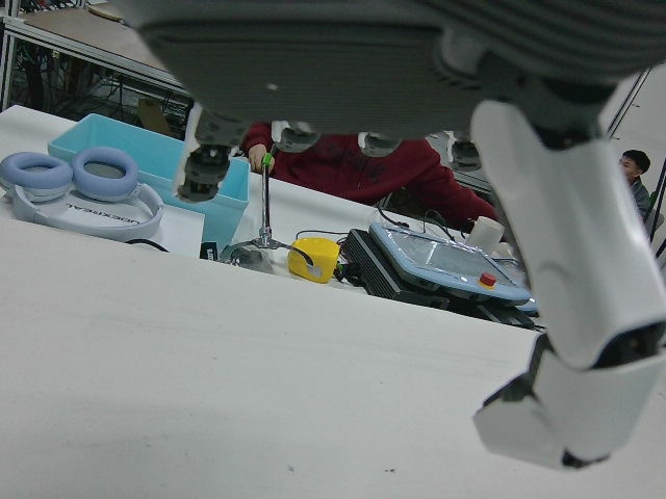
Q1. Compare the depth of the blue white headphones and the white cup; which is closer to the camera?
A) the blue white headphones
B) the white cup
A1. A) the blue white headphones

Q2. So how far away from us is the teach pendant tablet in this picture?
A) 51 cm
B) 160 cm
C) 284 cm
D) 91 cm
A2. D) 91 cm

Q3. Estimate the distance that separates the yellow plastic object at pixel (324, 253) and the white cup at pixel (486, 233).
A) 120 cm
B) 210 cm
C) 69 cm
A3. C) 69 cm

